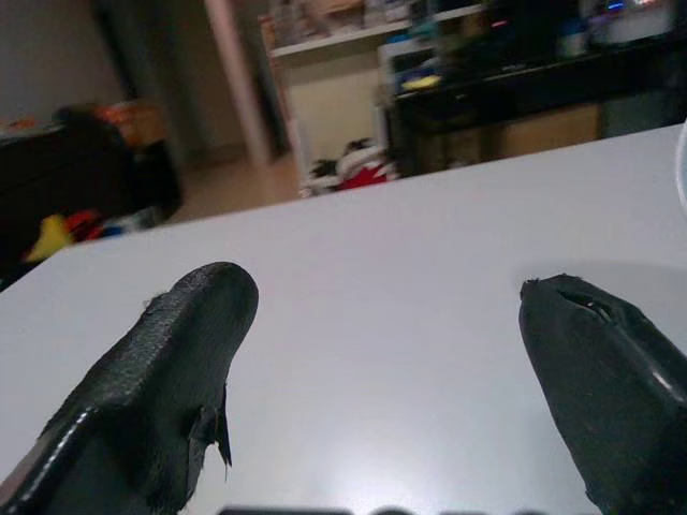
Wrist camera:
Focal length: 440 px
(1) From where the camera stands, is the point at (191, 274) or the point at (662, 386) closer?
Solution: the point at (662, 386)
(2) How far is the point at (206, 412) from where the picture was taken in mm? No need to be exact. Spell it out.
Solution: seventy-six millimetres
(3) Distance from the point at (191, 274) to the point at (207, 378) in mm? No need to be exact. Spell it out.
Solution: twenty-three millimetres
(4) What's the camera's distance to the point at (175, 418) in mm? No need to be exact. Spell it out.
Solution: sixty-six millimetres
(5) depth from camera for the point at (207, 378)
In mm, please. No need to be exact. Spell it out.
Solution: seventy-six millimetres
